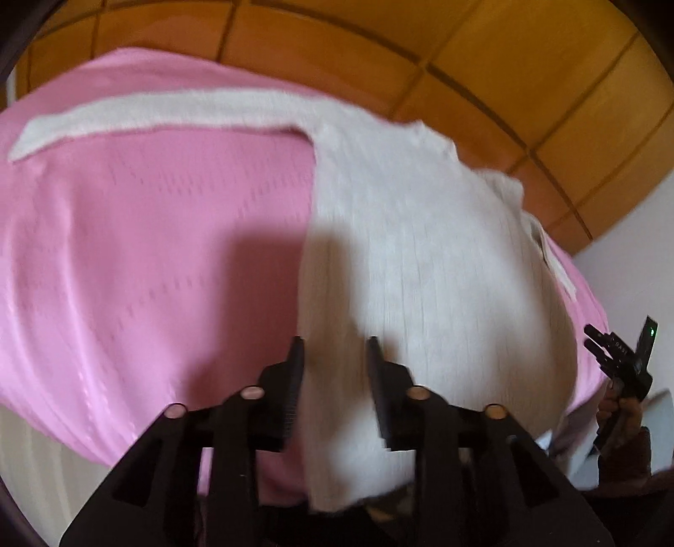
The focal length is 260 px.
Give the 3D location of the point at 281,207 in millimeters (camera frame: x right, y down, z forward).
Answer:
(-38, -53, 175)

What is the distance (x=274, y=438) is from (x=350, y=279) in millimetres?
103

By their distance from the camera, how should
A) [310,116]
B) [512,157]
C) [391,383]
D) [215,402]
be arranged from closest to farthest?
1. [391,383]
2. [215,402]
3. [310,116]
4. [512,157]

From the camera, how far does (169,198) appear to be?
0.463 feet

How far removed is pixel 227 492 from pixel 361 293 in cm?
12.2

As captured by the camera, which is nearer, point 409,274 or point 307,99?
point 409,274

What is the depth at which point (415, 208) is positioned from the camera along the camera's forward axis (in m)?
0.21

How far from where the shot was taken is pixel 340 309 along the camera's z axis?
0.14 m

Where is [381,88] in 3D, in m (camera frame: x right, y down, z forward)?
(0.091, -0.378, 0.397)

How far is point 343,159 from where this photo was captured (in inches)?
8.94

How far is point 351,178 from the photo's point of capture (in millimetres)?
214

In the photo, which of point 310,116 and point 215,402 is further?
point 310,116

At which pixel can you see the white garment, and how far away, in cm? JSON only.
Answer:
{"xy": [421, 269], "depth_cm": 17.5}

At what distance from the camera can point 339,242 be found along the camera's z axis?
0.17 metres

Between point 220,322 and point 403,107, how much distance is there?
52.7 cm

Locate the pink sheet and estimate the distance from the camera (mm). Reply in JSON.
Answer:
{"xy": [148, 253], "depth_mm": 121}

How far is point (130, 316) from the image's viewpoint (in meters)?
0.10

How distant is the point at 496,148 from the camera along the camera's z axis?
1.595ft

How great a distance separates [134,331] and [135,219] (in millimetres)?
72
